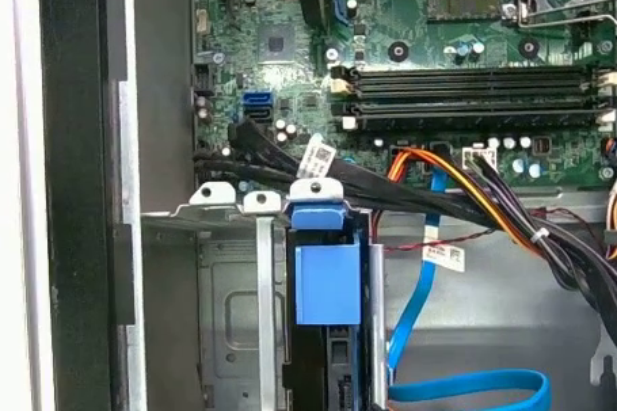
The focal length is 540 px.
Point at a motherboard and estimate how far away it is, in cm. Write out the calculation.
Position in the image: (376, 42)
Endpoints: (195, 61), (614, 61)
Span in the image = 614 − 195 = 419 px
Physical span ≈ 24.4 cm
Depth = focal length × physical span ÷ span in the image = 540 × 24.4 ÷ 419 = 31.4 cm
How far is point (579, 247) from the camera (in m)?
0.253
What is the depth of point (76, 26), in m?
0.161
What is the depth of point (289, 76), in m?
0.316
